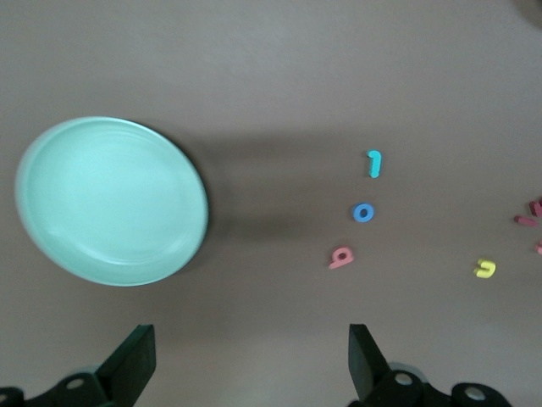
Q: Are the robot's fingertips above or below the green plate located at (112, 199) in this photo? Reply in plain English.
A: In the photo, the robot's fingertips are below the green plate located at (112, 199).
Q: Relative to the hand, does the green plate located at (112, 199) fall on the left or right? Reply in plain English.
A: For alignment with the green plate, the direction of travel is left.
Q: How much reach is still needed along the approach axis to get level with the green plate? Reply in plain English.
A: The fingertips would draw level with the green plate after a forward move of 22.4 cm.
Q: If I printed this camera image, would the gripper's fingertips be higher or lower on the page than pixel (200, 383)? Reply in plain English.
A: The gripper's fingertips are higher in the camera image.
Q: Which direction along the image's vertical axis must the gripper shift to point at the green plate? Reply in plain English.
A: In my own camera frame, to point at the green plate I have to go up.
